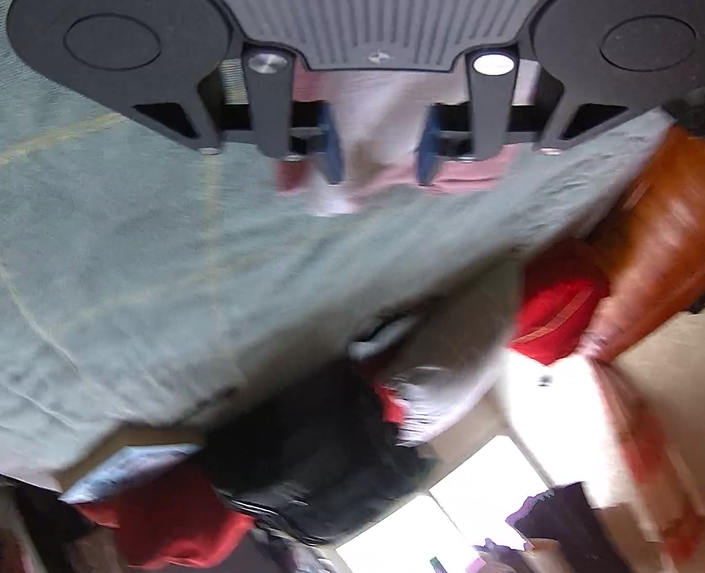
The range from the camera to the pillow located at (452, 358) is 0.79 metres.
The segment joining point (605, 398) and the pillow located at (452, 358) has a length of 1.38 metres.
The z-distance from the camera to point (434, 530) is 2.20 metres.
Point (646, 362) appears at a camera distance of 1.44 metres.
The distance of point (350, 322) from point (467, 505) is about 2.44 metres.
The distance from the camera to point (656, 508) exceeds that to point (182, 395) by 0.79 metres.
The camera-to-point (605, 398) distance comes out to 1.58 metres.
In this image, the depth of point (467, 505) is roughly 2.31 metres.
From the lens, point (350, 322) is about 0.57 metres away.
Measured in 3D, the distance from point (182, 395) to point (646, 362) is 1.93 metres.
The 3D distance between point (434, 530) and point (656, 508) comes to 1.46 metres.
